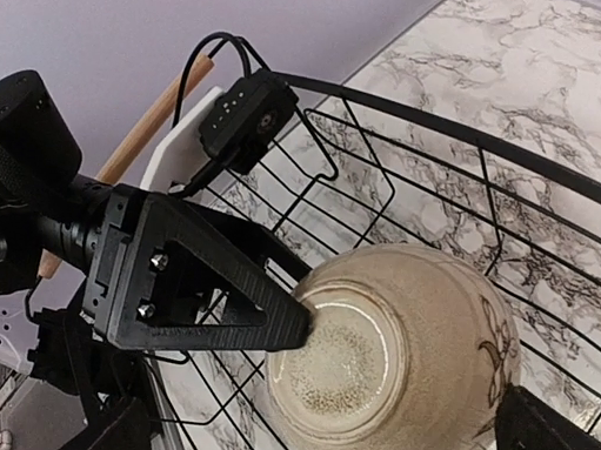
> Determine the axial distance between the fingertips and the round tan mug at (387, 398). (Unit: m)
0.02m
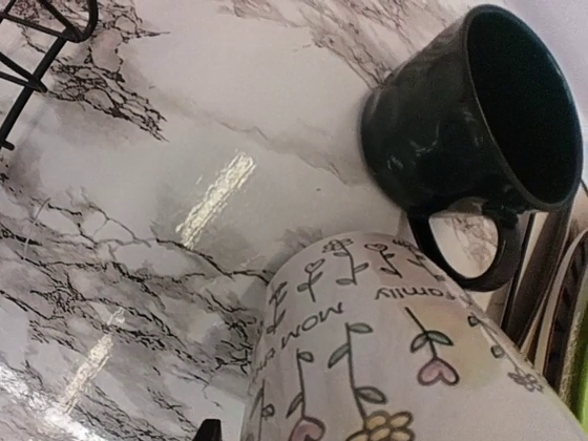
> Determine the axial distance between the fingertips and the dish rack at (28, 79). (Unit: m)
0.09m
